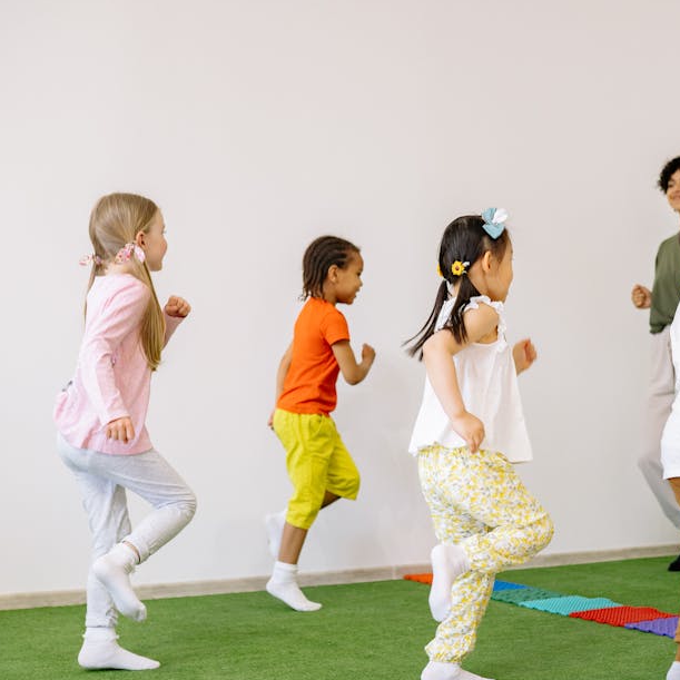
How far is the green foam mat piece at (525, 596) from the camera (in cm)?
396.1
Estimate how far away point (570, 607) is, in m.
3.75
